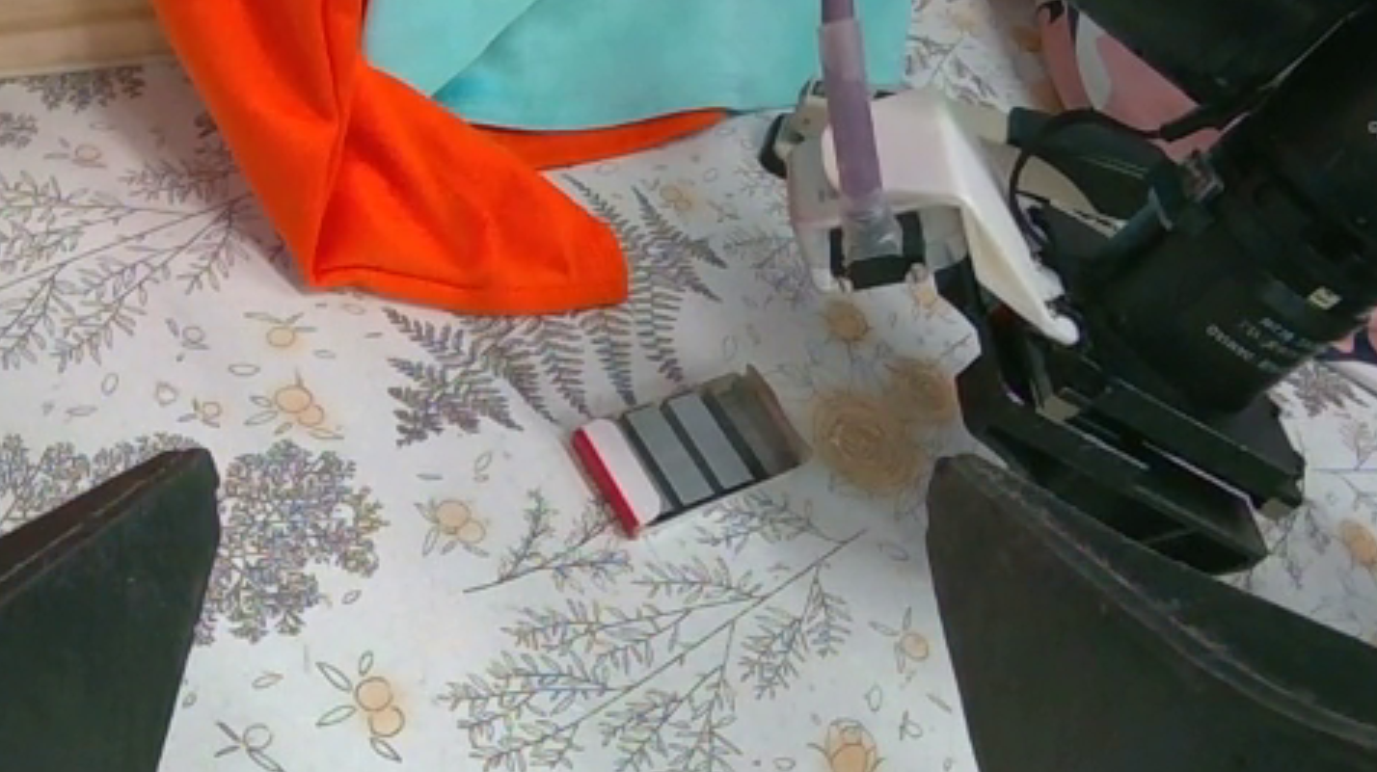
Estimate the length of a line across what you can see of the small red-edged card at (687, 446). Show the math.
Real size: about 3.8 cm
Edges: (668, 397), (710, 502)
Apparent size = sqrt((710 - 668)^2 + (502 - 397)^2) = 113 px
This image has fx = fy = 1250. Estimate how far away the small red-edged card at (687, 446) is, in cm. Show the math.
Depth = focal length * real size / apparent size = 1250 * 3.8 / 113 = 42.0 cm
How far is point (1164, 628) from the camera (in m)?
0.092
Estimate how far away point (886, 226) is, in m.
0.302
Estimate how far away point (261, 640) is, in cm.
32.6
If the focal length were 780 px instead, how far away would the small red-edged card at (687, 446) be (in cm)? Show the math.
Depth = focal length * real size / apparent size = 780 * 3.8 / 113 = 26.2 cm
